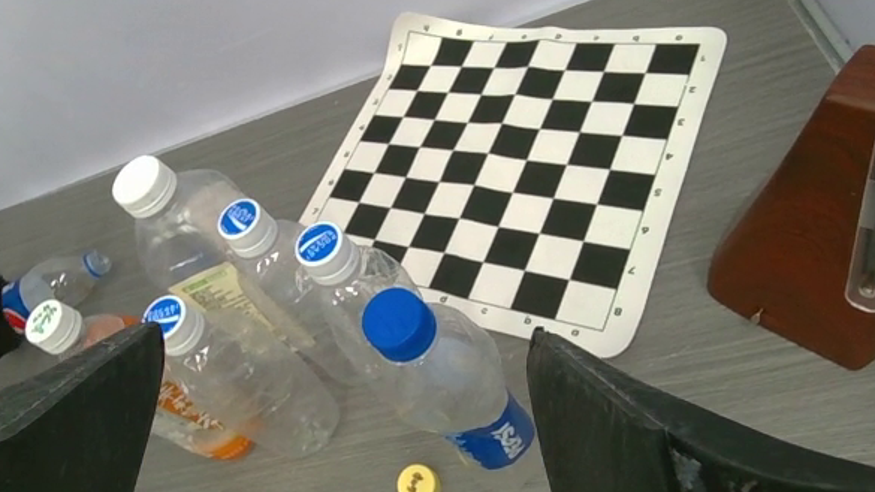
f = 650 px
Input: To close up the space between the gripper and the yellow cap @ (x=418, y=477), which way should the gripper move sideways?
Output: right
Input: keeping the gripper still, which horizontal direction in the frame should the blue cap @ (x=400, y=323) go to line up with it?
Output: left
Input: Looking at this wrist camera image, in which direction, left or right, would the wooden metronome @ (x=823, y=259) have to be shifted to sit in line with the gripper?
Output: left
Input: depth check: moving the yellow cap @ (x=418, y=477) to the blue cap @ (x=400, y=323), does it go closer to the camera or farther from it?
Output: closer
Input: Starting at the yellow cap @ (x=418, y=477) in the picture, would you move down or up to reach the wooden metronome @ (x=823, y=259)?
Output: up
